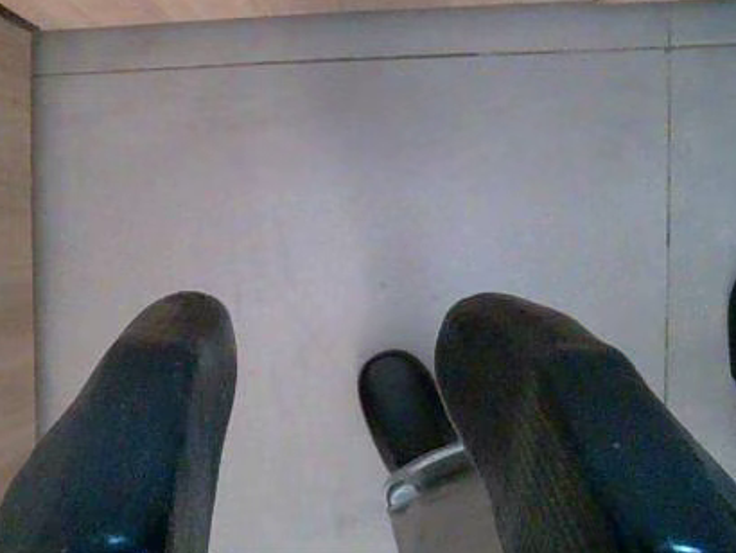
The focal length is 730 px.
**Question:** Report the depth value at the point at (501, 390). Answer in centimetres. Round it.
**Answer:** About 8 cm.

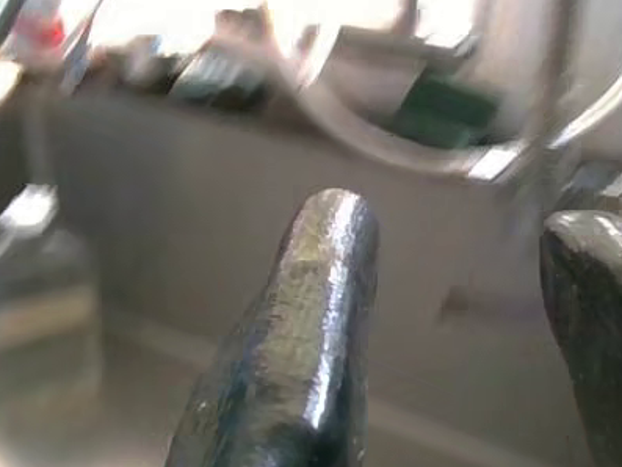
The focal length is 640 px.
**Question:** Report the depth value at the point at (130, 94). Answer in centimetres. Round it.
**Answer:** About 51 cm.

